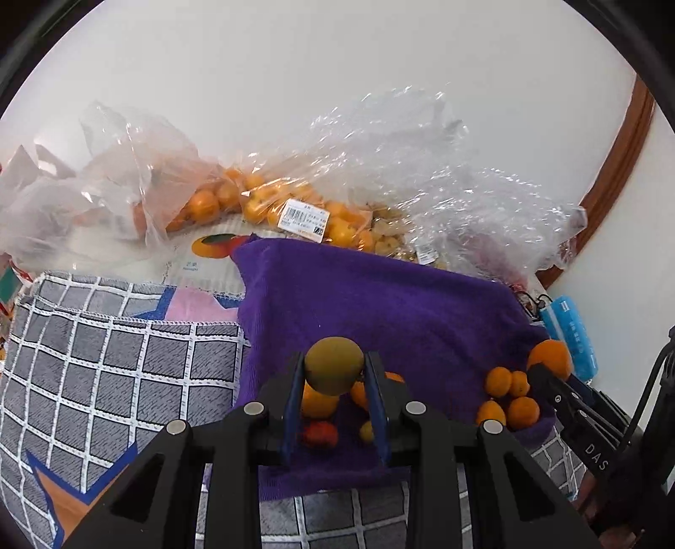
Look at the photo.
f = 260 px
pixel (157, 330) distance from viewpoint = 17.9 cm
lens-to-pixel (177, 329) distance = 18.7 cm
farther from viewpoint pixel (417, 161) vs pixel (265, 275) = pixel (417, 161)
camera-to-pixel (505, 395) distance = 22.5 cm
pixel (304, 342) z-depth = 21.1 cm
